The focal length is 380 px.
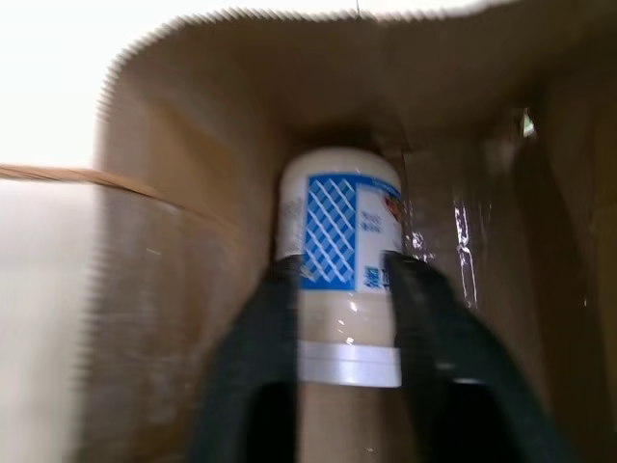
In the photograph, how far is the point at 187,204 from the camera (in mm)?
91

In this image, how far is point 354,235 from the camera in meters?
0.123

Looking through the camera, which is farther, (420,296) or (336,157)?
(336,157)

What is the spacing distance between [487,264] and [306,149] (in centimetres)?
8.1

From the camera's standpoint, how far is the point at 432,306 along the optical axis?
0.074 metres

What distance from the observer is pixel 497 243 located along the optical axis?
0.140m

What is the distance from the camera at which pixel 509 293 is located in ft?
0.446

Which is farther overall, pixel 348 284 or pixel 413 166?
pixel 413 166

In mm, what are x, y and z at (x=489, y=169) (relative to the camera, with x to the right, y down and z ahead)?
(71, -24, 144)

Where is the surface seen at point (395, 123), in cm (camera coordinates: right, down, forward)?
(3.4, -3.9, 13.8)

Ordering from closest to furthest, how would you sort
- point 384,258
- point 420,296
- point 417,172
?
point 420,296
point 384,258
point 417,172

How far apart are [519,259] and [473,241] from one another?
1.6 cm

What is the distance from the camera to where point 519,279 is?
0.135 meters

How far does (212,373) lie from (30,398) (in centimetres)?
9.9

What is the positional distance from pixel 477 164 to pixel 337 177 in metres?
0.059

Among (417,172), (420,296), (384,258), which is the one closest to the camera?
(420,296)

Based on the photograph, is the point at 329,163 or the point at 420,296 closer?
the point at 420,296

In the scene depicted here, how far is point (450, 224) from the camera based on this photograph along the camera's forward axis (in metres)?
0.147

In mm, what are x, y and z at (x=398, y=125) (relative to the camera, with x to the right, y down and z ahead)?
(35, -39, 140)

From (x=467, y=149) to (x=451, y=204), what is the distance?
22mm

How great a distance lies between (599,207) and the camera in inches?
3.73

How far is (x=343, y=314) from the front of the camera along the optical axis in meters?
0.106

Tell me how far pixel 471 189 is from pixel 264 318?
0.355 ft
